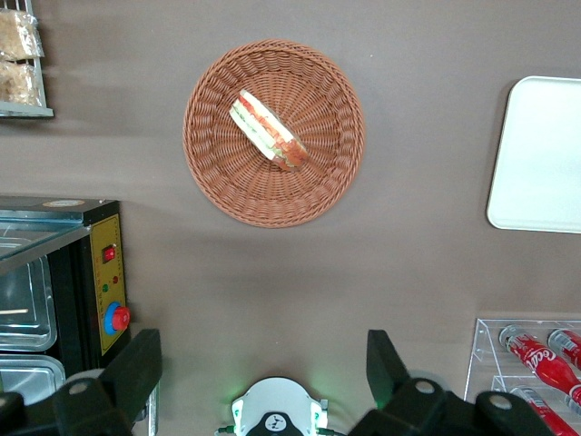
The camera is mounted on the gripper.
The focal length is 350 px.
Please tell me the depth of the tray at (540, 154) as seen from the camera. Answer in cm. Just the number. 62.1
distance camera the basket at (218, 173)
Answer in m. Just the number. 0.615
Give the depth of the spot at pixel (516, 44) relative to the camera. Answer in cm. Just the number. 58.3
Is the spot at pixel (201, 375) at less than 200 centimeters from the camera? Yes.
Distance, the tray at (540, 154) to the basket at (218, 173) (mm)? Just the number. 571
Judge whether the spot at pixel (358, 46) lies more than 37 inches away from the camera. No.
